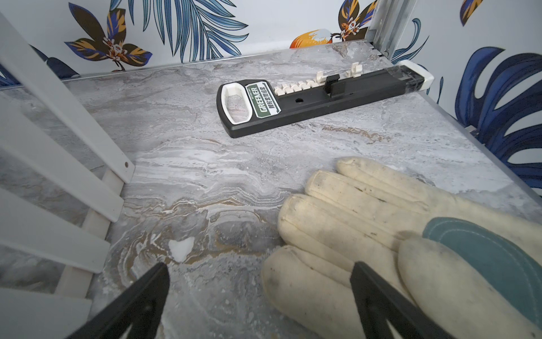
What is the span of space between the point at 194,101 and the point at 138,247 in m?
0.19

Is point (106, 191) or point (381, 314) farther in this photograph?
point (106, 191)

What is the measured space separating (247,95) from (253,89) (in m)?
0.01

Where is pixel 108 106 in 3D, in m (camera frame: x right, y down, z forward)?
(-0.228, -0.082, 0.281)

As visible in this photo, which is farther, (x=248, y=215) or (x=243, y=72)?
(x=243, y=72)

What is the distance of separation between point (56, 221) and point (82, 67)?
39.8 centimetres

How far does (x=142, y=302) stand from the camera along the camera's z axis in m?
0.07

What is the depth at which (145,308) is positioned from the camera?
77 mm

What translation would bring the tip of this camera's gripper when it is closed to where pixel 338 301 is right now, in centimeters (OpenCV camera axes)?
(4.5, 2.5, 1.8)

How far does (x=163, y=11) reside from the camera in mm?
330

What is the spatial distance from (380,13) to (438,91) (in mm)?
192

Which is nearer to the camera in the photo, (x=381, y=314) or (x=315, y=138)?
(x=381, y=314)

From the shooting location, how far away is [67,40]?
1.114 ft

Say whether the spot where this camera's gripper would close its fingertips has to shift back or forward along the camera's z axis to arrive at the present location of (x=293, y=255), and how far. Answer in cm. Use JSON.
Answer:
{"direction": "forward", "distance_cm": 3.4}

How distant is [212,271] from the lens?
0.467 ft

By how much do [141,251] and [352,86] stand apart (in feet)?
0.94

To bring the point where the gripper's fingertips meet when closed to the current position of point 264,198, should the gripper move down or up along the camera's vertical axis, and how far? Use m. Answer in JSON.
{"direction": "up", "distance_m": 0.022}

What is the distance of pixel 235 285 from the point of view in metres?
0.14

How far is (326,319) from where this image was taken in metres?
0.11

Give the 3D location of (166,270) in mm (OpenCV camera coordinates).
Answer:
(-47, 48, 93)

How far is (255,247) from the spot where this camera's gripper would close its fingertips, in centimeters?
5.7

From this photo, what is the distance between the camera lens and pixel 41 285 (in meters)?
0.14

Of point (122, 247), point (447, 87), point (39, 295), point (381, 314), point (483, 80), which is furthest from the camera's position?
point (447, 87)

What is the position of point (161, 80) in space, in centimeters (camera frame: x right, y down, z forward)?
(-16.9, -13.3, 31.9)

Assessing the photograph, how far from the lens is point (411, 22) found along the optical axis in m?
0.33

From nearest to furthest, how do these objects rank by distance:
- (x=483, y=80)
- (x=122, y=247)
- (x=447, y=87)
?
(x=122, y=247)
(x=483, y=80)
(x=447, y=87)

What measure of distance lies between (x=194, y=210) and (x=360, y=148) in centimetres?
18.0
